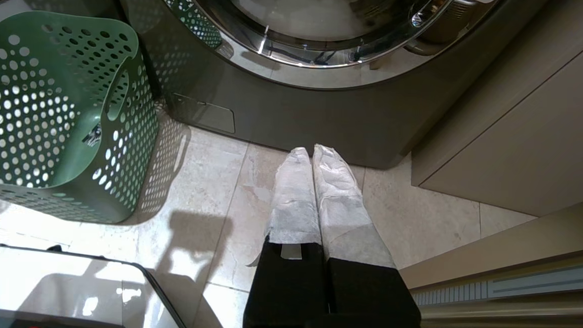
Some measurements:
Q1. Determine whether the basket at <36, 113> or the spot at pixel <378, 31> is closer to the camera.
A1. The spot at pixel <378, 31>.

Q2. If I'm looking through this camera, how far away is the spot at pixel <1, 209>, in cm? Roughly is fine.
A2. 74 cm.

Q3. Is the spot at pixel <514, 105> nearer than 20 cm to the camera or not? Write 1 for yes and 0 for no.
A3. 0

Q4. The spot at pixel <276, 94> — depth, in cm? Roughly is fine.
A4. 67 cm.

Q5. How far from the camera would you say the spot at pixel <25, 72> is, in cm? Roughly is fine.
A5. 67 cm.

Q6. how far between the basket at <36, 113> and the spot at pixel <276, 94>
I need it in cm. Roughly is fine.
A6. 53 cm.

